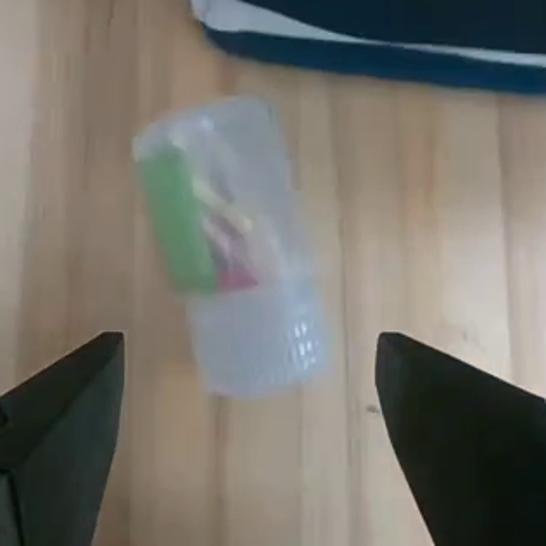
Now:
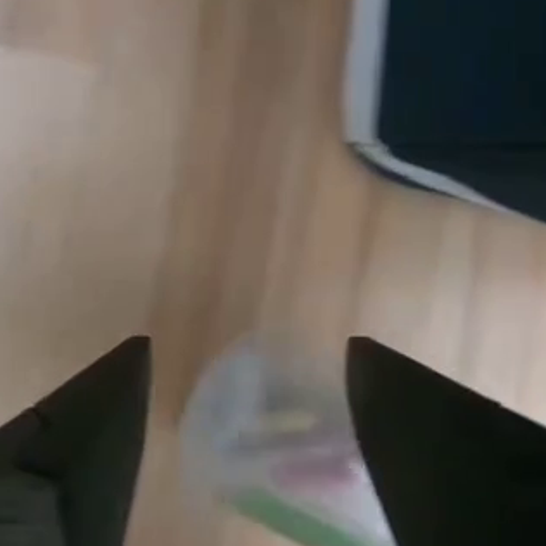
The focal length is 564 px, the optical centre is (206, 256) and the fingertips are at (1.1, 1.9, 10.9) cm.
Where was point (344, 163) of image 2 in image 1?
[194, 45]
